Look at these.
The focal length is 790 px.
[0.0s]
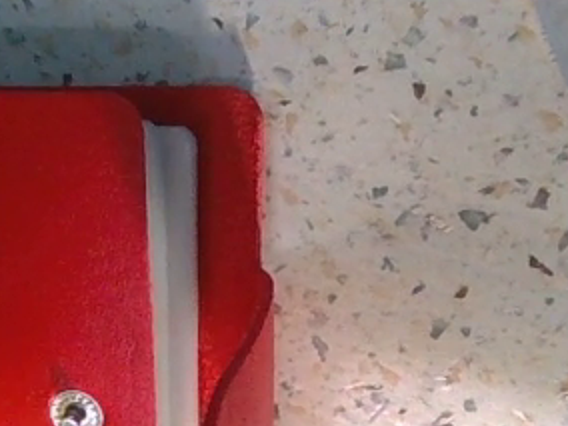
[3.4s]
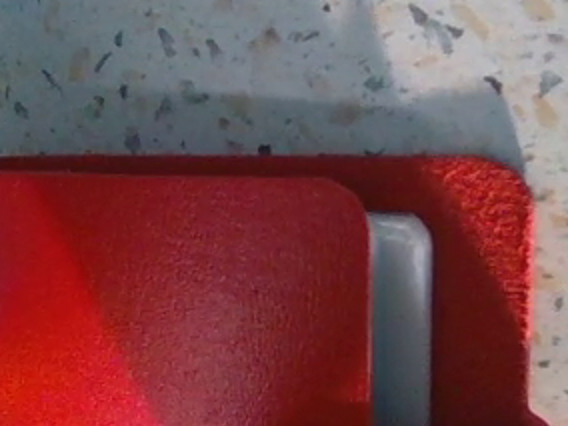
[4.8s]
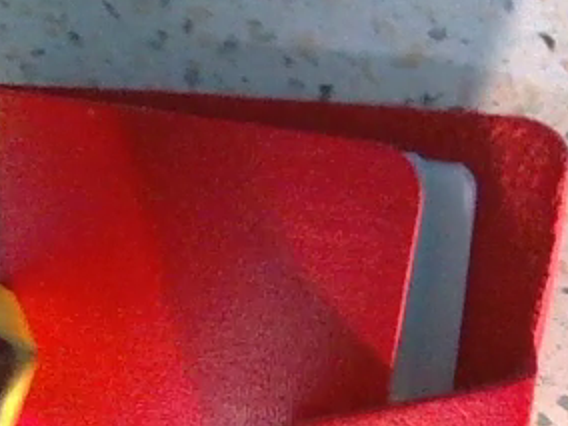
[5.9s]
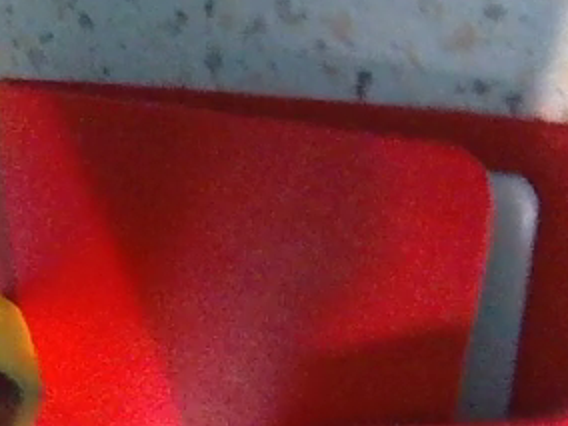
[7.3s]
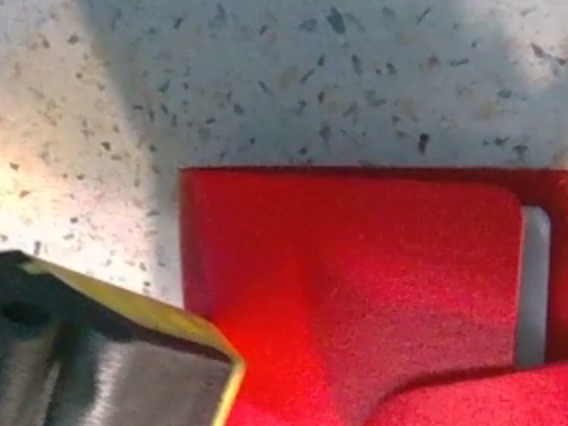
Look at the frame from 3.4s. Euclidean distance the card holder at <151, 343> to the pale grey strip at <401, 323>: 3.1 cm
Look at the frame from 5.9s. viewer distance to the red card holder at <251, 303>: 10.0 cm
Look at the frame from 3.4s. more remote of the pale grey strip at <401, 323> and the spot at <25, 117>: the spot at <25, 117>
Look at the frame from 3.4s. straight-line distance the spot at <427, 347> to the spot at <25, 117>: 6.7 cm
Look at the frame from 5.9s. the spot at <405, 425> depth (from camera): 9.6 cm
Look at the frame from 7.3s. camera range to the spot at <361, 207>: 14.0 cm
